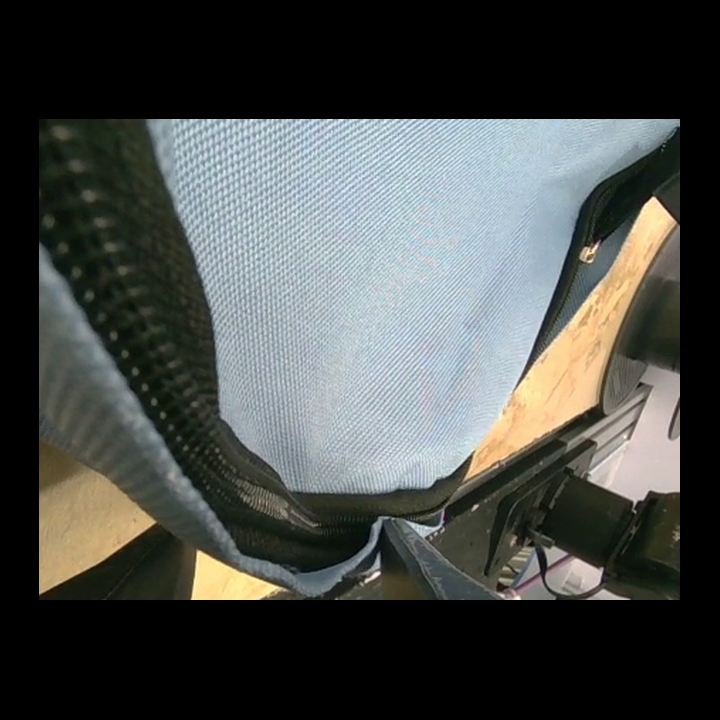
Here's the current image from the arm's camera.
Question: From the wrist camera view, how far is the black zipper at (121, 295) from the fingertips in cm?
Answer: 9.4 centimetres

